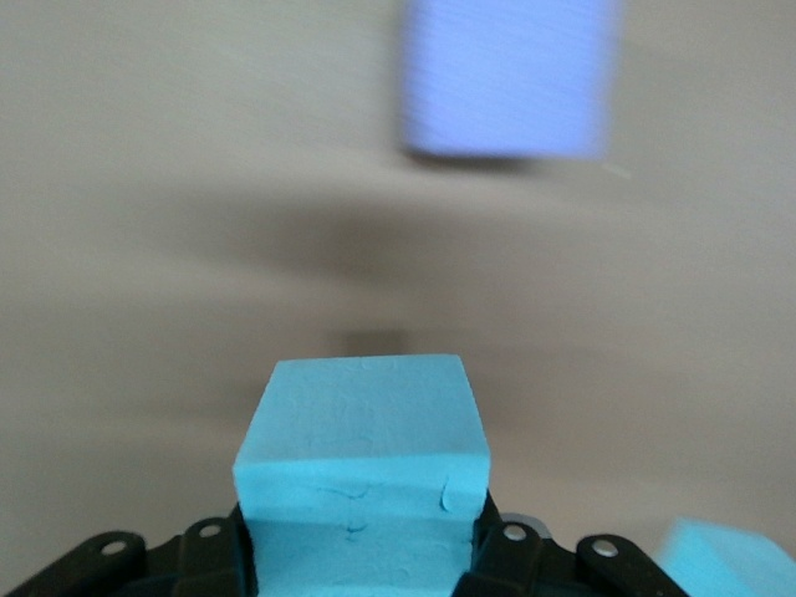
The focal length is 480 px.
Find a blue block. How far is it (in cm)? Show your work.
Pixel: (361, 472)
Edges: (234, 475), (488, 475)
Size in pixels = 488 - 234 = 254 px
Physical size ≈ 6.0 cm
Distance from the camera = focal length × physical size / size in pixels = 480 × 6.0 / 254 = 11.3 cm
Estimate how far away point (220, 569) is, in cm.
9.7
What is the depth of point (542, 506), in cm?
28.1
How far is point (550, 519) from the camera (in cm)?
28.4
